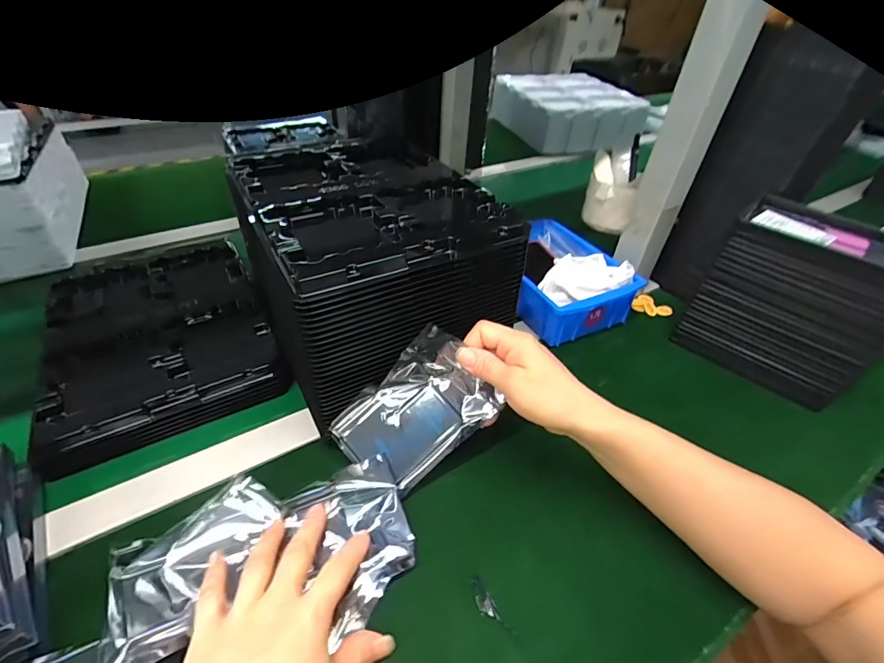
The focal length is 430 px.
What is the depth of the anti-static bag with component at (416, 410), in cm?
36.8
